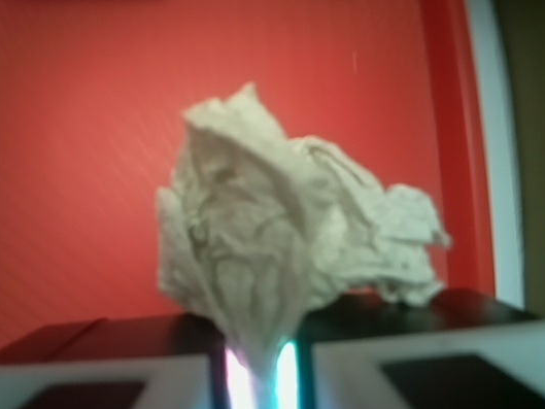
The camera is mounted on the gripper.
1. What's the camera depth reading for point x=19, y=218? (in cm) Tell me briefly.
Maybe 14.5 centimeters.
2. How far does the camera sit from the red tray at pixel x=63, y=141? (in cm) Tell me briefly.
15.0 centimeters or so.
3. Find the distance between point x=343, y=58 and the camera. (in cm) Tell me briefly.
Close to 17.6 centimeters.
4. Now find how far point x=44, y=302 is from the red tray at pixel x=63, y=141. (in cm) Tell me briefly.
Looks like 7.4 centimeters.
5. Point x=44, y=302 — depth? (in cm) Tell me briefly.
Around 14.6 centimeters.
